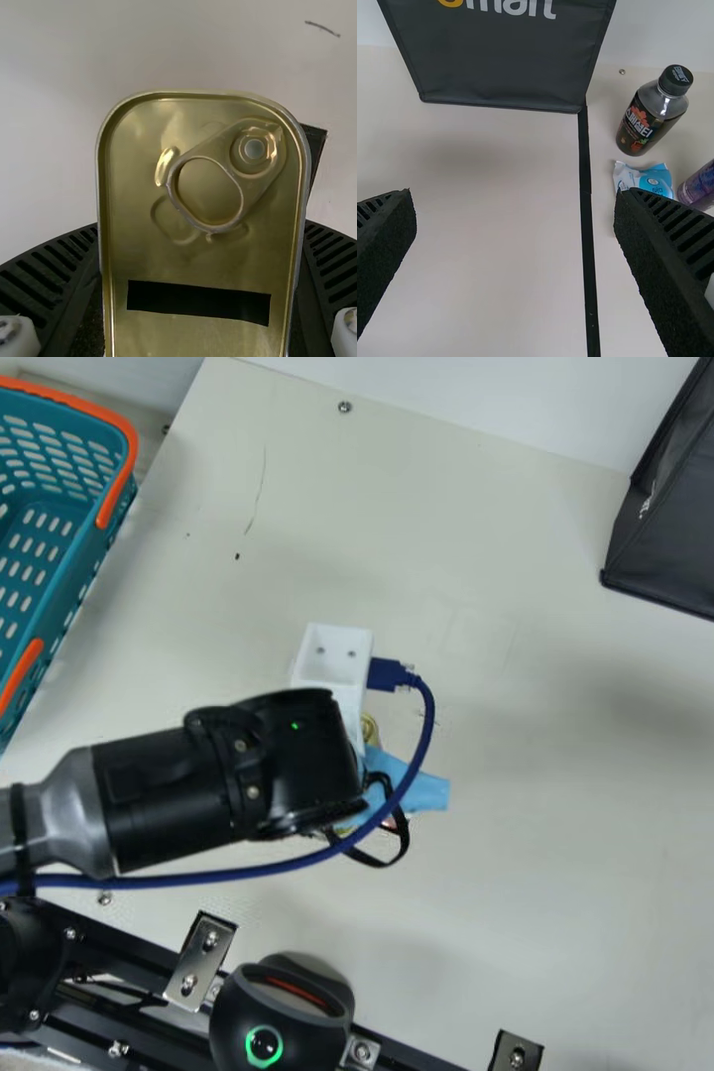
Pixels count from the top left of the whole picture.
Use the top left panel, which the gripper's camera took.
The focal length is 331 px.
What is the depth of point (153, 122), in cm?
9.1
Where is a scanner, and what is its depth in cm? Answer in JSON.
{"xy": [317, 152], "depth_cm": 21.9}
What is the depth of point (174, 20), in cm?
19.7
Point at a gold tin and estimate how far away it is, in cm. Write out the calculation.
Location: (200, 263)
Edges: (99, 249), (301, 249)
Span in pixels = 301 - 99 = 202 px
Real span ≈ 5.8 cm
Depth = focal length · real span / span in pixels = 331 · 5.8 / 202 = 9.5 cm
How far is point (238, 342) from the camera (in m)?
0.10
